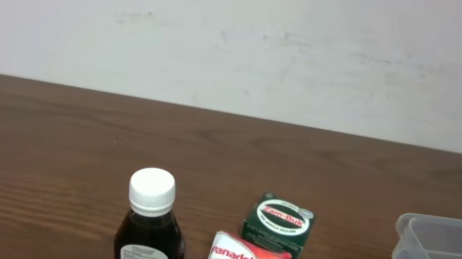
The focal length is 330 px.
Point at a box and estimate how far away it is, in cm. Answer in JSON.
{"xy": [277, 225], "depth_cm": 33.1}
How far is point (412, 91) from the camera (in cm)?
57.4
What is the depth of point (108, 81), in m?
0.593
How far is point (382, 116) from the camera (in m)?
0.600
